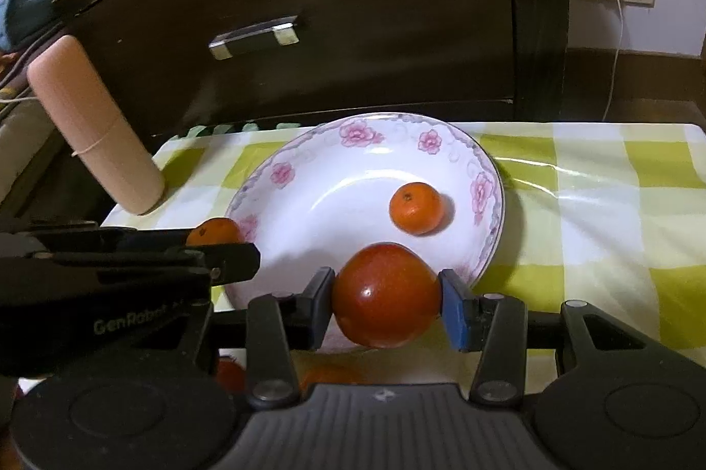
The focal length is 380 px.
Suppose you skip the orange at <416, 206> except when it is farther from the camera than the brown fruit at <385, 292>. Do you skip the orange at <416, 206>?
no
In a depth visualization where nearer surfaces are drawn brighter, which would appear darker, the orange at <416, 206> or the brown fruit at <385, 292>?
the orange
